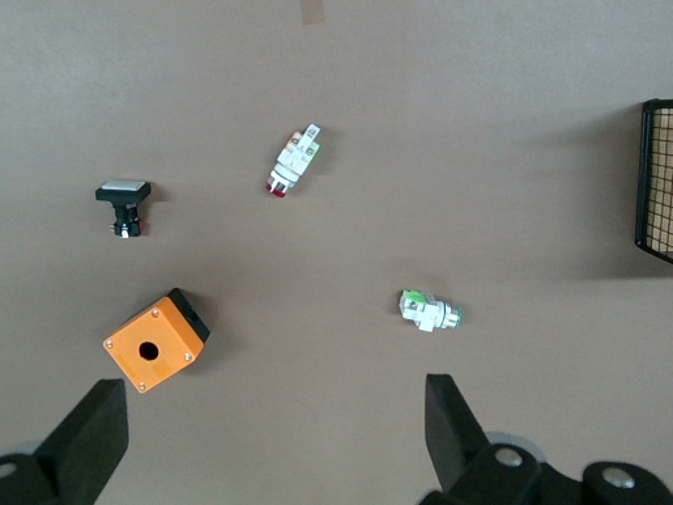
How far forward must the end effector still travel before its fingertips draw level with the orange box near (160, 342) (cm)? Just the number. 36
